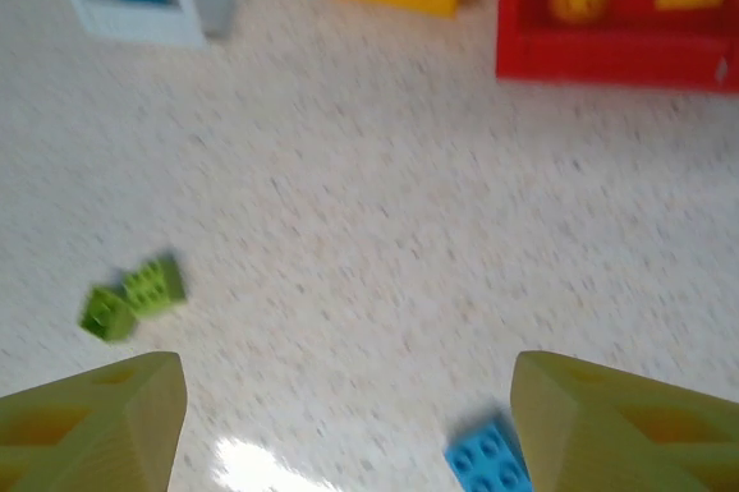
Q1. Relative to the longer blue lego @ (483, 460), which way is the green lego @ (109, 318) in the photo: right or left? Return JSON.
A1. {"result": "left"}

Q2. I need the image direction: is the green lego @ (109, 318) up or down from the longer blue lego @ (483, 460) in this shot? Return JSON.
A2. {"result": "up"}

